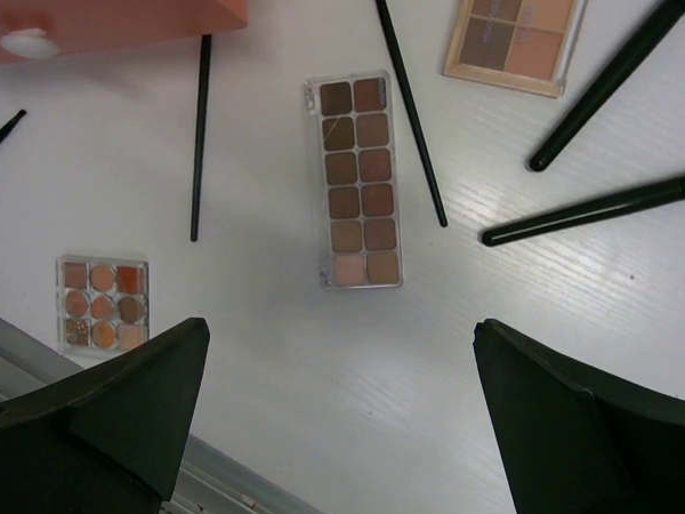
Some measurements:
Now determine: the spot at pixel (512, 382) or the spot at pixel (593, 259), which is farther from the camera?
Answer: the spot at pixel (593, 259)
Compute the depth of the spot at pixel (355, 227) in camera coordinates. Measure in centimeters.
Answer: 28.1 centimeters
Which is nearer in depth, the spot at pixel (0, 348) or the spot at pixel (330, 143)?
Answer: the spot at pixel (330, 143)
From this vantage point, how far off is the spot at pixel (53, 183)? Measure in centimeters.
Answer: 31.7 centimeters
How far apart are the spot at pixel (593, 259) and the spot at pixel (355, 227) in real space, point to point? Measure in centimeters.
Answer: 14.2 centimeters
